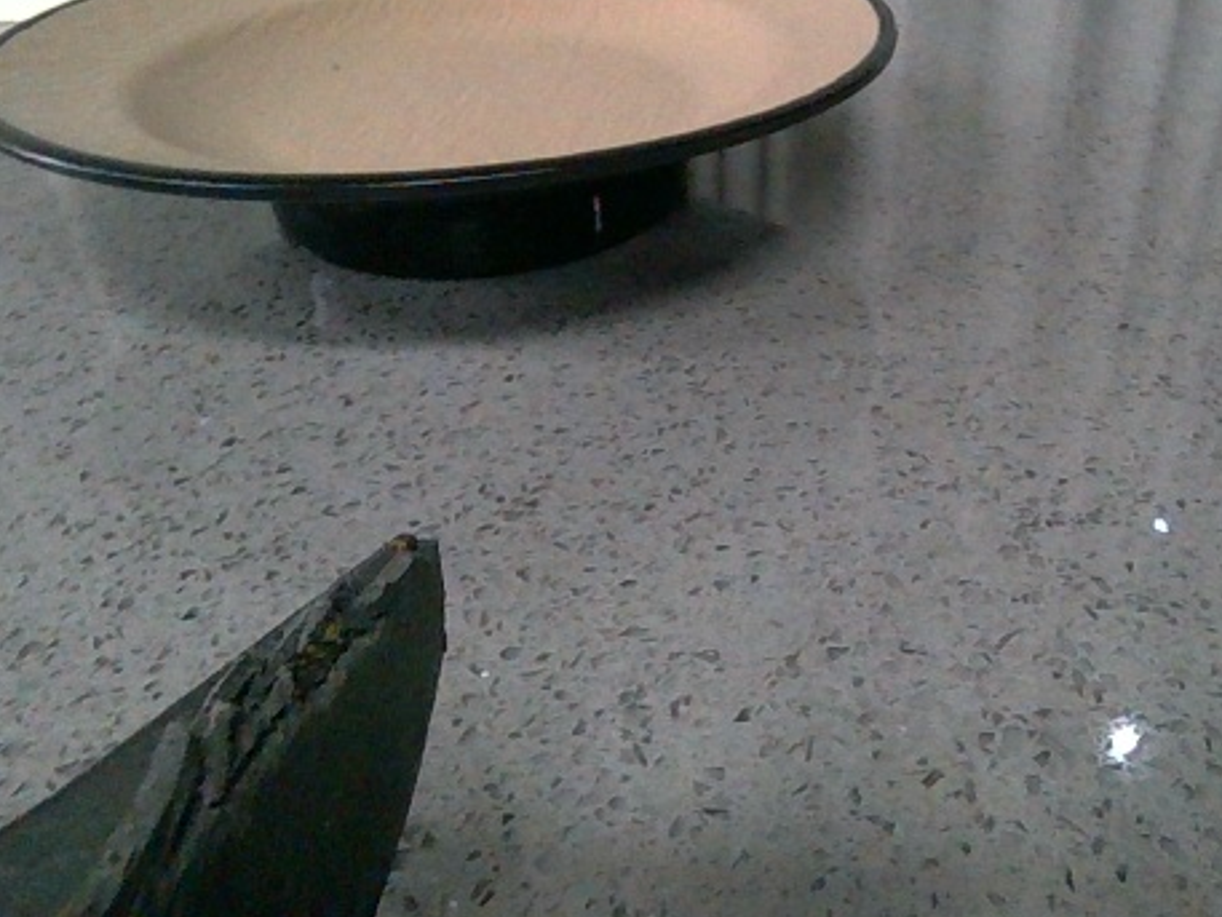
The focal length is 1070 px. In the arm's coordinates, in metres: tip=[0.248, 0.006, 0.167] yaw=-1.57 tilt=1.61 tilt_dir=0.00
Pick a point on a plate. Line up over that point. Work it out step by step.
Plate: pixel (431, 68)
Going straight down, the gripper lands at: (845, 908)
Gap right in the picture ≈ -0.113 m
Gap up in the picture ≈ 0.254 m
Picture right, in the arm's axes = (cos(yaw), sin(yaw)) = (cos(-1.57), sin(-1.57)) = (0.001, -1.000)
Picture up, in the arm's axes = (-sin(yaw), cos(yaw)) = (1.000, 0.001)
Move = gap right * picture right + gap up * picture up = -0.113 * (0.001, -1.000) + 0.254 * (1.000, 0.001) = (0.254, 0.113) m
Target = tip + move = (0.248, 0.006) + (0.254, 0.113) = (0.502, 0.119) m
Distance to move = sqrt(0.254^2 + 0.113^2) = 0.278 m
Lined up already (within 0.02 m)? 0.278 >= 0.02, so no
